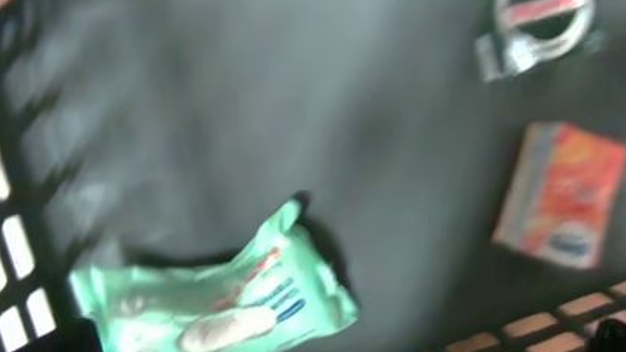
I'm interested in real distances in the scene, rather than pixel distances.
[request] Straight-line distance, the spot at 529,121 to the spot at 210,204?
[reply] 0.188m
[request] How far away does the spot at 299,162 sit from the point where this was shot?
[reply] 0.271m
[request] What is the depth value of the spot at 529,121?
[reply] 0.288m
